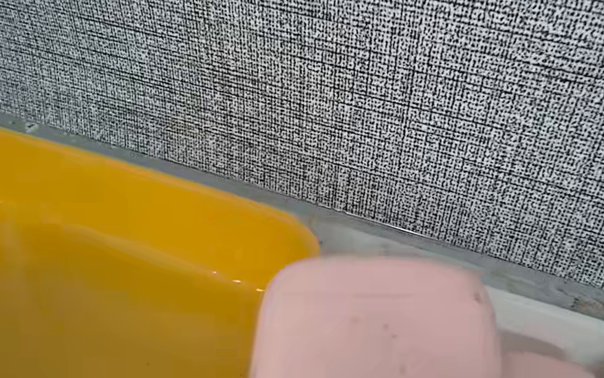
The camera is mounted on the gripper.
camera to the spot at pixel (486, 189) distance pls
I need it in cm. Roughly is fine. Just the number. 39
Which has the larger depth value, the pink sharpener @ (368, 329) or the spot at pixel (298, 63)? spot at pixel (298, 63)
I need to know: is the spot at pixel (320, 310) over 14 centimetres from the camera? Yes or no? No.
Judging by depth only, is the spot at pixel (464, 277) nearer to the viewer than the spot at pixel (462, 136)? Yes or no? Yes.
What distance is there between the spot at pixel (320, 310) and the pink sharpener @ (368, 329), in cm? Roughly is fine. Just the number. 1
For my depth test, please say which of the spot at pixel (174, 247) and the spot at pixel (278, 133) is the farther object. spot at pixel (278, 133)
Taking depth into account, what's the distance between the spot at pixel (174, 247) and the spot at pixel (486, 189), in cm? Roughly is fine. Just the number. 27
